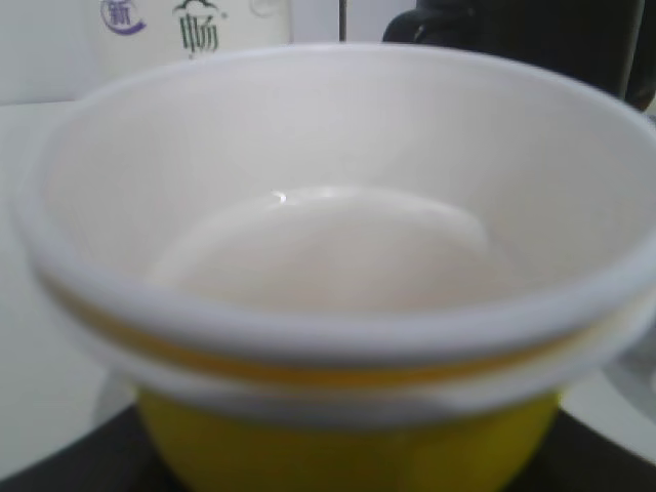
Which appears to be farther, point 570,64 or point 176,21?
point 570,64

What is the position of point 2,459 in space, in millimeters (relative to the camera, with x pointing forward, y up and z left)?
(113, -52, 73)

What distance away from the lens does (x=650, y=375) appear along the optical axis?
132 mm

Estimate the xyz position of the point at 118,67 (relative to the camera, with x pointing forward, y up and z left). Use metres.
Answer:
(0.133, 0.042, 0.055)

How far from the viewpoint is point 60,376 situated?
0.438ft

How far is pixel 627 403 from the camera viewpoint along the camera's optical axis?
0.409 ft

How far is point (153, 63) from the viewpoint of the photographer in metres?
0.132

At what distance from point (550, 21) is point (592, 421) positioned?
0.124 metres

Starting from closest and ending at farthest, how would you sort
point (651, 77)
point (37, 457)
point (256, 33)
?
point (37, 457)
point (256, 33)
point (651, 77)

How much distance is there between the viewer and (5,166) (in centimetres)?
24.3

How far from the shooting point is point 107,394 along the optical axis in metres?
0.129

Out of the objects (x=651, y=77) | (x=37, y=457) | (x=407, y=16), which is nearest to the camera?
(x=37, y=457)

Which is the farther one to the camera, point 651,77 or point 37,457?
point 651,77

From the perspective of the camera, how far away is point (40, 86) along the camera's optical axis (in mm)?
320

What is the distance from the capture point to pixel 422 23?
0.170 m

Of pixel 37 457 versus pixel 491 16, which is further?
pixel 491 16

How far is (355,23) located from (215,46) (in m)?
0.225

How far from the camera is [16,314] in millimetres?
155

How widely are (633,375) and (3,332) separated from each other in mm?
174

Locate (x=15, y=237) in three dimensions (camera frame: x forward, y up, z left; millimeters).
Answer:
(190, -3, 117)

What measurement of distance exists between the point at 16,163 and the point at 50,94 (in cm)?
9.8

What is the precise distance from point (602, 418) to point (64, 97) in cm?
33.6

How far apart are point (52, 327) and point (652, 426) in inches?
6.32
